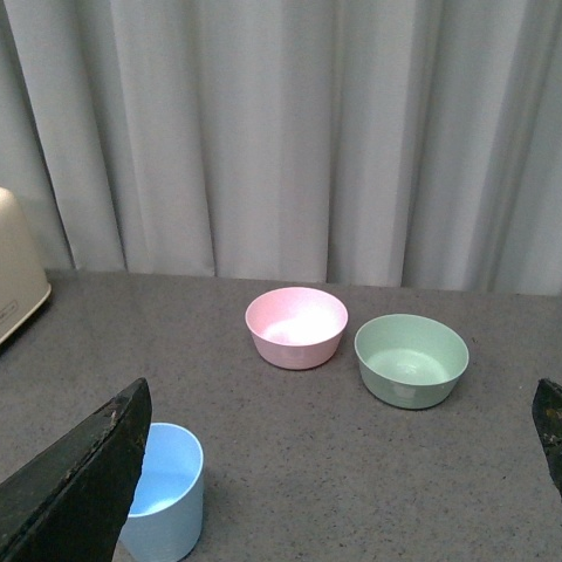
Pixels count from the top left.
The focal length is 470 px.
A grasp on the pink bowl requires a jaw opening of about 0.112 m.
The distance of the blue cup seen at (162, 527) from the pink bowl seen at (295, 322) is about 0.327 m.
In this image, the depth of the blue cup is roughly 0.303 m.
